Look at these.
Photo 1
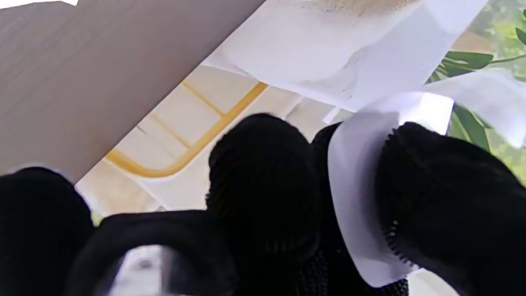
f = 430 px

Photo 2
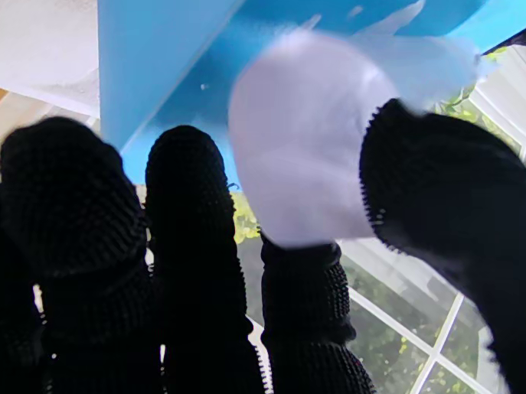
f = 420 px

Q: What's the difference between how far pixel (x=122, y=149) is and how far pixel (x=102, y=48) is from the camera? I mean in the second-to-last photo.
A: Just about 14.9 centimetres.
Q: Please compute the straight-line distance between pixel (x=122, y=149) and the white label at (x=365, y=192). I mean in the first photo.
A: Roughly 40.1 centimetres in a straight line.
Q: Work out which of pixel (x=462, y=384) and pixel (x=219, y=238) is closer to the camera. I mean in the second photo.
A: Pixel (x=219, y=238) is in front.
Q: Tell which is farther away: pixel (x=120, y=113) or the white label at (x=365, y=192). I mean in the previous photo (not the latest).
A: I think pixel (x=120, y=113).
